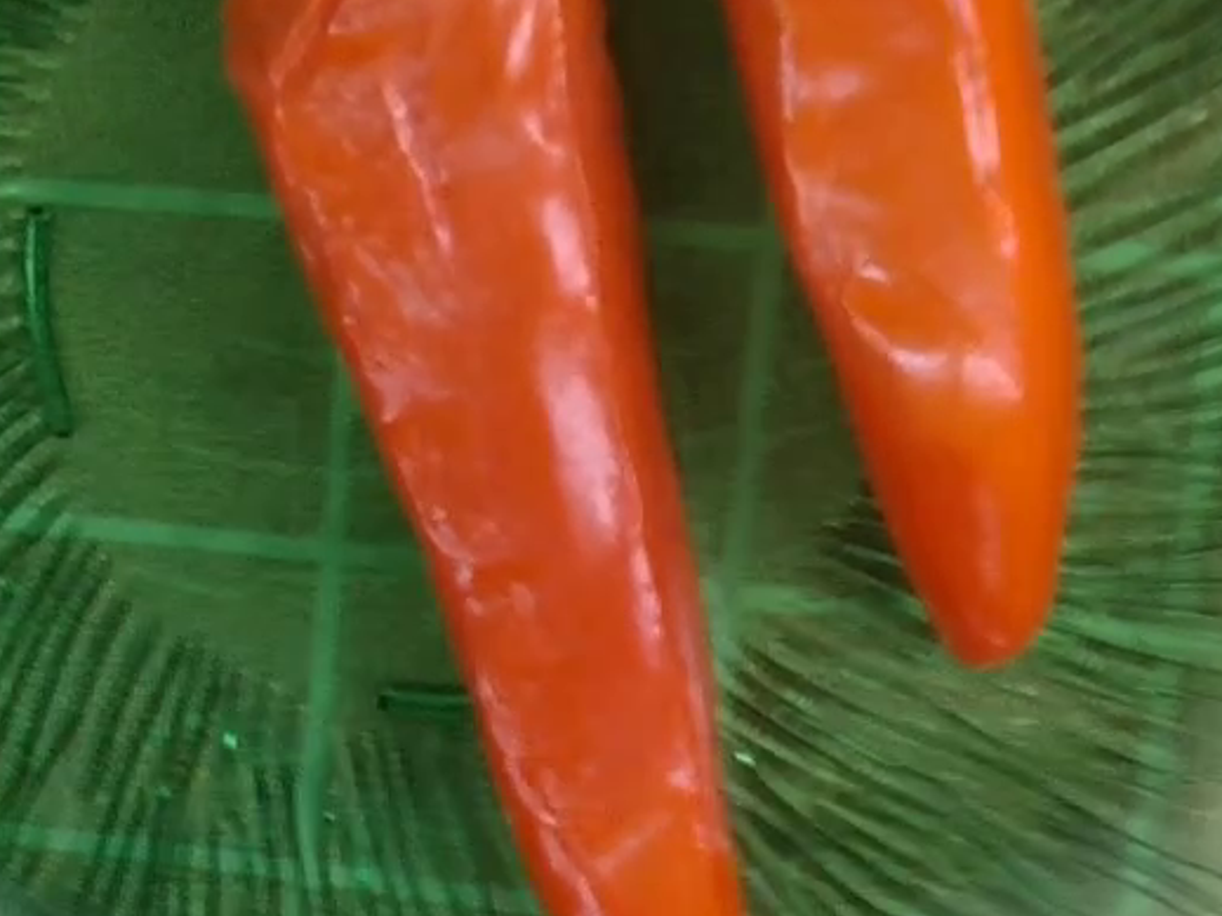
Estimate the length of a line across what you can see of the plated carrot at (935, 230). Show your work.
Physical size ≈ 2.6 cm
Edges: (793, 266), (1060, 200)
Apparent size = sqrt((1060 - 793)^2 + (266 - 200)^2) = 275 px
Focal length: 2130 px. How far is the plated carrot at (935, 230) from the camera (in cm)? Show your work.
Distance from the camera = focal length * physical size / apparent size = 2130 * 2.6 / 275 = 20.1 cm
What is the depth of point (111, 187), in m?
0.256
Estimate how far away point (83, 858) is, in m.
0.269
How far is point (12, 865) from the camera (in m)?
0.270
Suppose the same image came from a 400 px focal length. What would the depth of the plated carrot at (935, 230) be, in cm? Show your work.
Distance from the camera = focal length * physical size / apparent size = 400 * 2.6 / 275 = 3.8 cm
